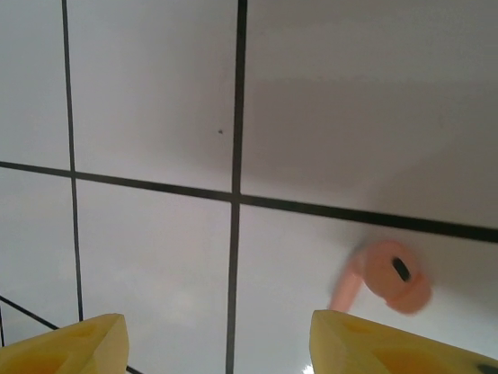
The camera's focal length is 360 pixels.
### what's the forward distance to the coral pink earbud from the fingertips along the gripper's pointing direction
around 19 millimetres

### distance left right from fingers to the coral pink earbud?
right 52 millimetres

